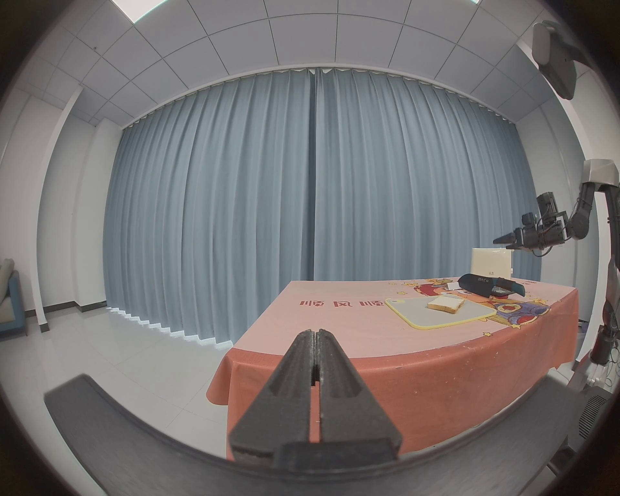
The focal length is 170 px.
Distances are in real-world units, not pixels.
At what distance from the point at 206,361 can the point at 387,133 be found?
8.121ft

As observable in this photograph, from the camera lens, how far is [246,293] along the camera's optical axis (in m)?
1.321

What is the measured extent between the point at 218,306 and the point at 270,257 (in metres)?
0.651

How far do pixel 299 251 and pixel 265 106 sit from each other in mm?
1407

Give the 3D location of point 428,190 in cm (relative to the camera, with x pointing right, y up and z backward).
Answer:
(102.2, 48.7, -122.5)

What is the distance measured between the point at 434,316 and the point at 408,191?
1241 millimetres

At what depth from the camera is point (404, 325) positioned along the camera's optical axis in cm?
29.3

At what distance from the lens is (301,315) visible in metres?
0.372

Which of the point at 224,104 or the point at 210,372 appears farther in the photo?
the point at 224,104

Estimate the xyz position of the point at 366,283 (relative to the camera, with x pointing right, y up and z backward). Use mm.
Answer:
(248, -160, -704)

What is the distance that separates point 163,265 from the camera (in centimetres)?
134.9

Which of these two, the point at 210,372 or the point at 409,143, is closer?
the point at 210,372

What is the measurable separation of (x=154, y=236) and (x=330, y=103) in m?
2.216

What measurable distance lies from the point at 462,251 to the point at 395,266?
720mm

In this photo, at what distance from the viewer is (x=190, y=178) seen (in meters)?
1.339

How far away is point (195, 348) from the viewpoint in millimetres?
1186

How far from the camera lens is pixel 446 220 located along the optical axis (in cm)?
121.7

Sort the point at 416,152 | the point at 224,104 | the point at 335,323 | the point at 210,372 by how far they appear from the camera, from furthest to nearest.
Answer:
the point at 224,104
the point at 416,152
the point at 210,372
the point at 335,323

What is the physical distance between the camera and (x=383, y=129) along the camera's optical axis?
48.98 inches

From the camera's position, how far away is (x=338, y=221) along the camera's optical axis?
1.265 meters

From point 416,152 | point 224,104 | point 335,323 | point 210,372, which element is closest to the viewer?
point 335,323

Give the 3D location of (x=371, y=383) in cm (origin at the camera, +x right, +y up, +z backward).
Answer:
(8.0, -17.6, -17.2)
